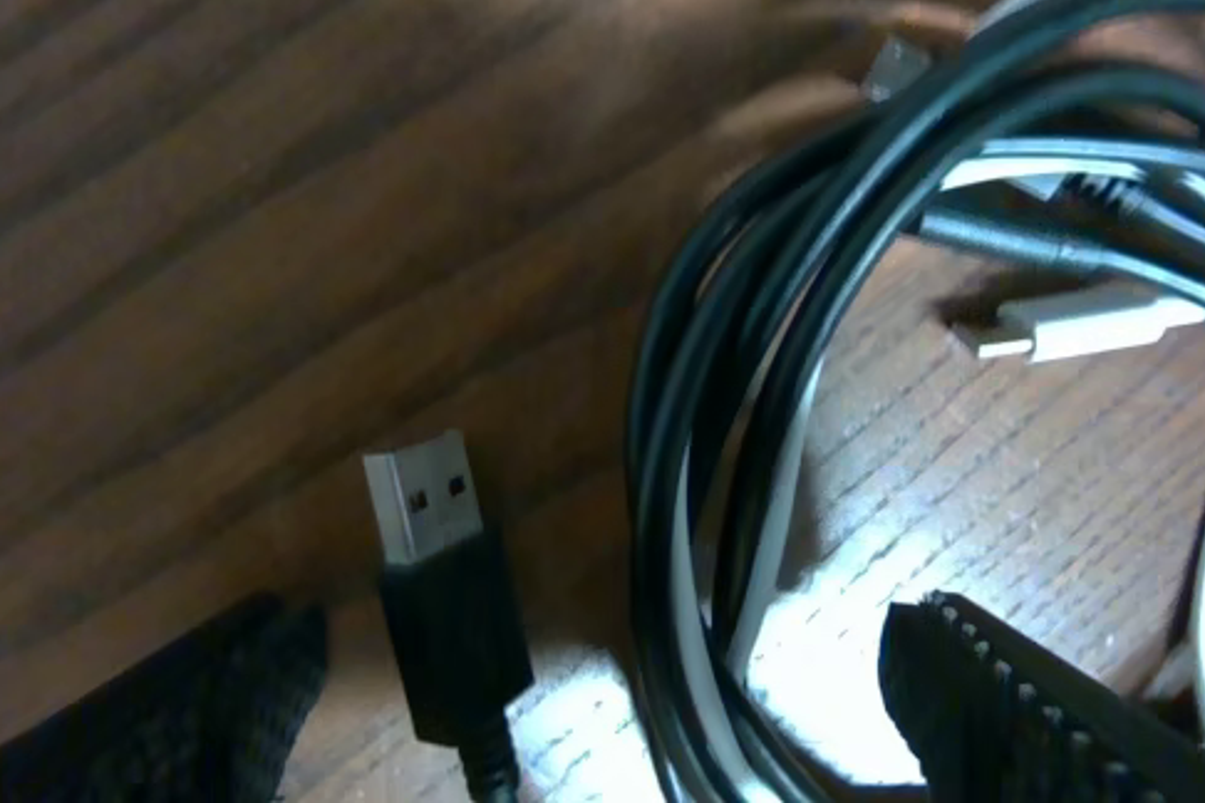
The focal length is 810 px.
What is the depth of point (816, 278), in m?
0.084
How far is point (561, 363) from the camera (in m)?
0.099
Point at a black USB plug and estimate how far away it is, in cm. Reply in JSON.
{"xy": [450, 605], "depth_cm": 9.1}
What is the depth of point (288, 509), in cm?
9.6
